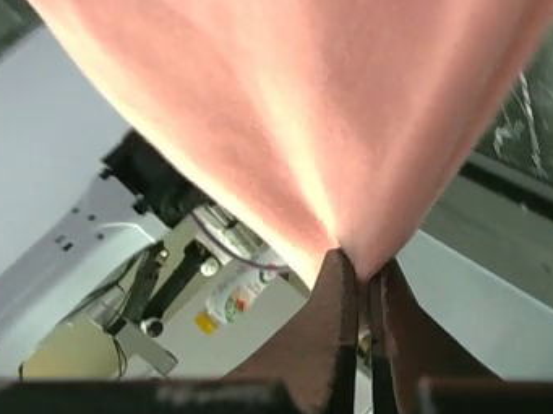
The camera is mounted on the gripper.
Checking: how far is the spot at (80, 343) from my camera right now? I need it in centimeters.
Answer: ~97.8 centimeters.
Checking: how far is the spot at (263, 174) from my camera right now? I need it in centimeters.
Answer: ~16.7 centimeters.
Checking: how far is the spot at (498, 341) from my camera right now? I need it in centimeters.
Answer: ~62.7 centimeters.
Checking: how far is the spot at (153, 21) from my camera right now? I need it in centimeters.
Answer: ~20.2 centimeters.
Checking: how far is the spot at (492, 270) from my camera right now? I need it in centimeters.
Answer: ~48.7 centimeters.
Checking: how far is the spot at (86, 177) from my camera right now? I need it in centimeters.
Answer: ~90.0 centimeters.
